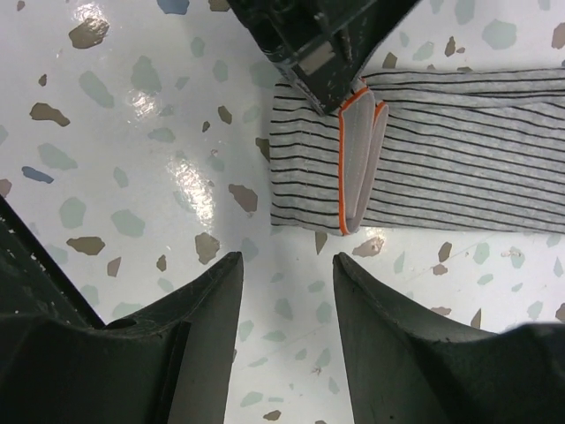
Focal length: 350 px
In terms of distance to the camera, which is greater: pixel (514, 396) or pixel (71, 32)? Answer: Pixel (71, 32)
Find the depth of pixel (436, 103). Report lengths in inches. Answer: 7.9 inches
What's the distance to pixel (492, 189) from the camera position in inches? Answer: 8.7 inches
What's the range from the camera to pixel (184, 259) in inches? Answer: 8.3 inches
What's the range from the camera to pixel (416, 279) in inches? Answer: 9.1 inches
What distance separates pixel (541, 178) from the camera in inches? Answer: 8.7 inches
